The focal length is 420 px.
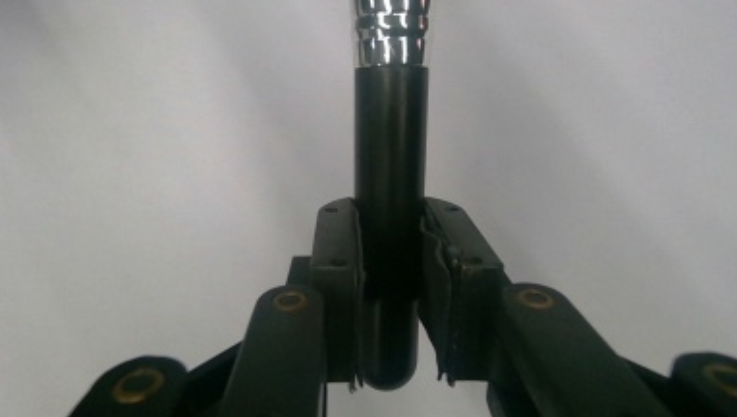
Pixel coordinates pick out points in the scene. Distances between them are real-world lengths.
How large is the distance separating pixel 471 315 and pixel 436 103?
12.6 centimetres

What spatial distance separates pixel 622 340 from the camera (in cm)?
16.6

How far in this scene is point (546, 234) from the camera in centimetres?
17.3

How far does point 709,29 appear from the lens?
7.26 inches

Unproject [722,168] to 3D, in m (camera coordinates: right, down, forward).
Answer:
(0.144, -0.016, 0.175)

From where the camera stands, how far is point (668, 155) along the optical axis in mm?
177

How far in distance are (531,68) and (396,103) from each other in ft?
0.44

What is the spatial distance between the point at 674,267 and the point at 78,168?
0.25 meters

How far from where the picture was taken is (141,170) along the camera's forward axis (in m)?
0.18

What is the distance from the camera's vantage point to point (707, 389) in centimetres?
5.5

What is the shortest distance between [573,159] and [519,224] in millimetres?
36

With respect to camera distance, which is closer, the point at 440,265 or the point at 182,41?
the point at 440,265

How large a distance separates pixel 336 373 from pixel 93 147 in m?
0.17

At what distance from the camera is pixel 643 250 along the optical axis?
17.1 cm

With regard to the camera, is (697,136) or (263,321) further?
(697,136)

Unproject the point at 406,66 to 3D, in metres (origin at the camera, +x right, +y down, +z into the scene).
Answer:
(0.007, -0.025, 0.074)

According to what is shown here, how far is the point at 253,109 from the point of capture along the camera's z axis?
7.23 inches

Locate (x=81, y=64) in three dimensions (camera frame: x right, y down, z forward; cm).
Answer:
(-13.3, -6.7, 18.8)

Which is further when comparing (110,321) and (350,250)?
(110,321)

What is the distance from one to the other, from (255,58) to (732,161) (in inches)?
8.08

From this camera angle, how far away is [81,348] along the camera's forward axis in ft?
0.55
